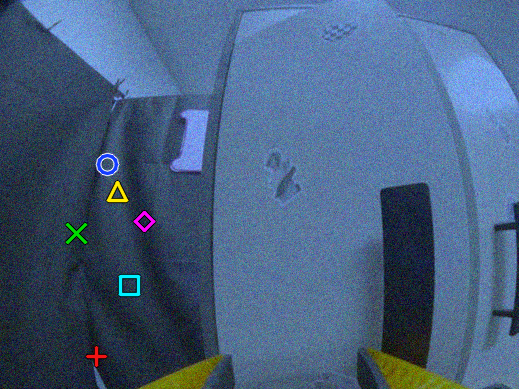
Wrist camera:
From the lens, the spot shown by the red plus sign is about 806 millimetres away.
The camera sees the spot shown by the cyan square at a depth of 918 millimetres.
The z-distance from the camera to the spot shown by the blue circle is 1063 millimetres.
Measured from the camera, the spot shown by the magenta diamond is 1002 millimetres away.
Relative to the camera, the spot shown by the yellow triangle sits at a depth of 1032 millimetres.
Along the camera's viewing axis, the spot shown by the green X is 923 millimetres out.
